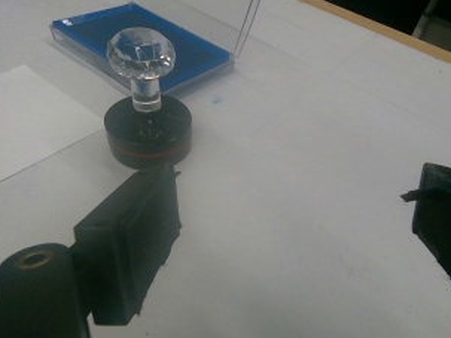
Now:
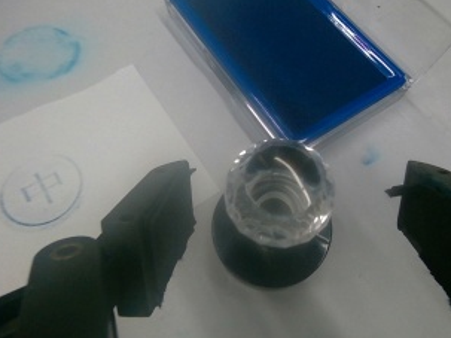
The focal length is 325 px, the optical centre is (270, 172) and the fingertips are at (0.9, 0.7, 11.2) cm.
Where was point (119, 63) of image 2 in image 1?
[13, 65]
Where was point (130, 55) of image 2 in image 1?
[22, 61]
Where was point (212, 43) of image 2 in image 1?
[94, 47]
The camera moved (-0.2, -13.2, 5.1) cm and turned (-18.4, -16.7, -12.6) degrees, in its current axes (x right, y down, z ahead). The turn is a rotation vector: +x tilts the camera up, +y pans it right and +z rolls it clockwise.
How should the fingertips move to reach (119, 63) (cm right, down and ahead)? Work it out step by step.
Same point in image 1: (13, 65)
Lens distortion: small
Without the rotation = (13, 65) rotated by (18.4, 16.7, 12.6) degrees = (149, -86)
Disparity in y = -86 − 63 = -149 px
Pixels from centre = -86 − 172 = -258 px
Depth = (focal length × move down − pixels from centre × move ahead) / disparity = (325 × (-13.2) − (-258) × 5.1) / (-149) = (-4290 − (-1315.8)) / (-149) = -2974.2 / (-149) = 20.0 cm
Right of the camera = (x − centre x) × depth / focal length = (119 − 270) × 20.0 / 325 = -9.3 cm
Down from the camera = (y − centre y) × depth / focal length = (63 − 172) × 20.0 / 325 = -6.7 cm
From the fingertips = (right, down, depth) − fingertips = (-9.3, -6.7, 20.0) − (0.9, 0.7, 11.2) = (-10.2, -7.4, 8.8) cm
Would closing now pinch that exact spot? no
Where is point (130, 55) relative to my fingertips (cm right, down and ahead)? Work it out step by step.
Same point in image 1: (22, 61)
Lens distortion: small
Without the rotation = (22, 61) rotated by (18.4, 16.7, 12.6) degrees = (156, -90)
Disparity in y = -90 − 55 = -145 px
Pixels from centre = -90 − 172 = -262 px
Depth = (focal length × move down − pixels from centre × move ahead) / disparity = (325 × (-13.2) − (-262) × 5.1) / (-145) = (-4290 − (-1336.2)) / (-145) = -2953.8 / (-145) = 20.4 cm
Right of the camera = (x − centre x) × depth / focal length = (130 − 270) × 20.4 / 325 = -8.8 cm
Down from the camera = (y − centre y) × depth / focal length = (55 − 172) × 20.4 / 325 = -7.3 cm
From the fingertips = (right, down, depth) − fingertips = (-8.8, -7.3, 20.4) − (0.9, 0.7, 11.2) = (-9.7, -8.0, 9.2) cm
Would closing now pinch that exact spot? no
